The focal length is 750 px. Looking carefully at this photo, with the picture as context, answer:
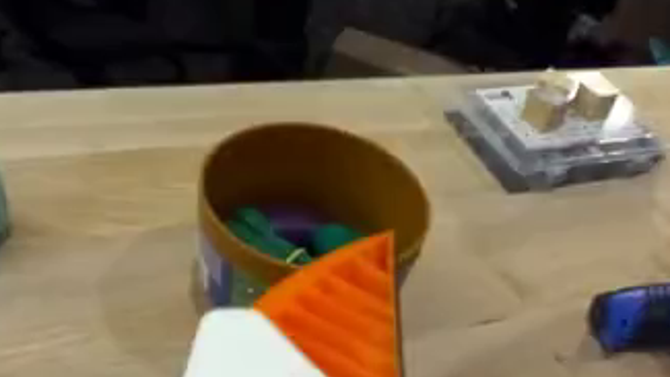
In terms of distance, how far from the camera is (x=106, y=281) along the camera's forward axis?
485 millimetres

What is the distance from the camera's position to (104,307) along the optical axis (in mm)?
466

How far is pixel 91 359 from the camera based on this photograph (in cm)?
43.4

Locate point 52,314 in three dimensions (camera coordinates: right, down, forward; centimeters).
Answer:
(-16.6, 7.5, 45.6)

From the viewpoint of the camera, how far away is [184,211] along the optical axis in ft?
1.774

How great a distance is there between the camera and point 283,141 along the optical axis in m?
0.473

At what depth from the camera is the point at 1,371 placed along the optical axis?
1.372ft

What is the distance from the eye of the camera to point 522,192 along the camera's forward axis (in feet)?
2.150

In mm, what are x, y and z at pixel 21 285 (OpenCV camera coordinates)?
(-189, 59, 470)

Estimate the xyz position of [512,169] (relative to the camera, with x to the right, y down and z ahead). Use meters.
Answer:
(0.158, -0.017, 0.659)

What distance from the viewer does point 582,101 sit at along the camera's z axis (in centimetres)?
69.0

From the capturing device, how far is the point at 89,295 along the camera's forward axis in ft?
1.553
